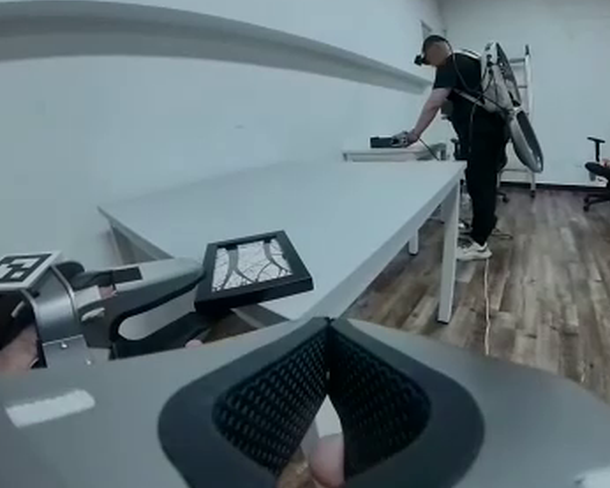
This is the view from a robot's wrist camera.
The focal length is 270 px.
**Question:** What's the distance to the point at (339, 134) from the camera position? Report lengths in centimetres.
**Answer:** Somewhere near 171.1 cm.

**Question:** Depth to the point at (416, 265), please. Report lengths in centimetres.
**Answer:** Maybe 157.2 cm.

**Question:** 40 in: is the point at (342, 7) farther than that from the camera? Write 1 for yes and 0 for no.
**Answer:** 1

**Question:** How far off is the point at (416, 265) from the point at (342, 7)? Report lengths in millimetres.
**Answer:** Roughly 1763 mm.

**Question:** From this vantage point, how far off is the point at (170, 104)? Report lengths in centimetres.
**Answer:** Approximately 96.0 cm.

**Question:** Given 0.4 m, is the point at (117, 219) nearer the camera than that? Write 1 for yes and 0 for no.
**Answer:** 0

